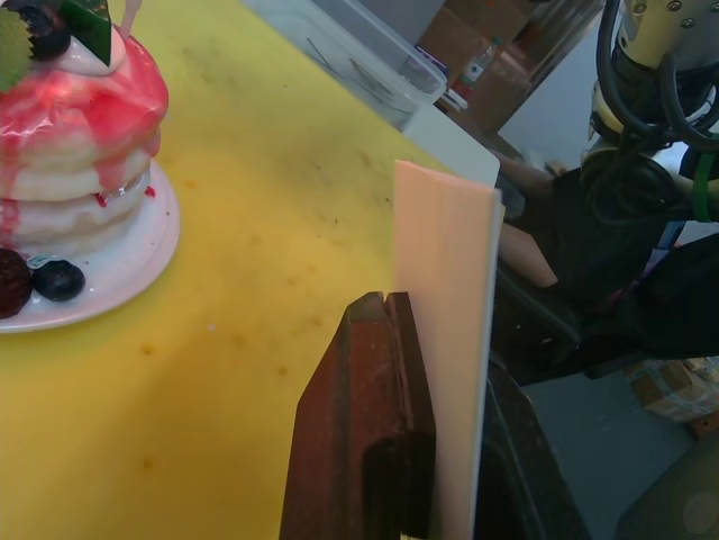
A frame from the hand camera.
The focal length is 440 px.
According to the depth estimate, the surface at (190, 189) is 8.0 inches from the camera.
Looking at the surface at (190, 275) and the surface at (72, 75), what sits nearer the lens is the surface at (72, 75).
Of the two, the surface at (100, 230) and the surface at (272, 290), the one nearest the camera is the surface at (100, 230).
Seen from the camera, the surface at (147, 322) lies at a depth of 6.0 inches.
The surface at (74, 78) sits 4.4 inches from the camera.
